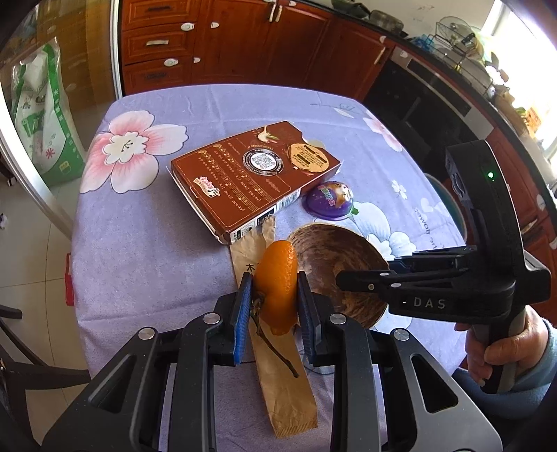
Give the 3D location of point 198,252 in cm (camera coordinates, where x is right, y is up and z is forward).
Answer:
(-6.4, -2.3, 17.8)

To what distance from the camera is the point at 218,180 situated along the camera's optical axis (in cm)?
19.4

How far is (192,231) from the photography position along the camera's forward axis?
0.19 m

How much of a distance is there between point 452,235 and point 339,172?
27.0 cm

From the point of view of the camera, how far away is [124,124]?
233 millimetres

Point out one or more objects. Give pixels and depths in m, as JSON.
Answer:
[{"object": "orange peel", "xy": [278, 274], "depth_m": 0.111}, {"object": "coconut-shell bowl", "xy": [333, 250], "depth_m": 0.203}, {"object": "brown paper sleeve", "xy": [285, 389], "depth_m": 0.134}, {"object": "lilac flowered cloth", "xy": [139, 261], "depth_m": 0.158}]

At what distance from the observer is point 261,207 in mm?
188

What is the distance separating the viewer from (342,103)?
1.424ft

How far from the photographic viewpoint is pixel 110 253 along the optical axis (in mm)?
152

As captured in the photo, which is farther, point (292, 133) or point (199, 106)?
point (199, 106)

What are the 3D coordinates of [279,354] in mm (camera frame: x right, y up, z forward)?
(6, -101, 147)

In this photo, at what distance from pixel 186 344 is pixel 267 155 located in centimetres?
20.5

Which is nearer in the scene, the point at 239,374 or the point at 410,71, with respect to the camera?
the point at 239,374

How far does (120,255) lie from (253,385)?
6.17 inches

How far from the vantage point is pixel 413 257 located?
0.16m

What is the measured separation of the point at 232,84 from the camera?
35.0cm

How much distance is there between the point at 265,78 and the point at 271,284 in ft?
4.78

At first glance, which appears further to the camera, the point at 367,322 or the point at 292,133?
the point at 292,133
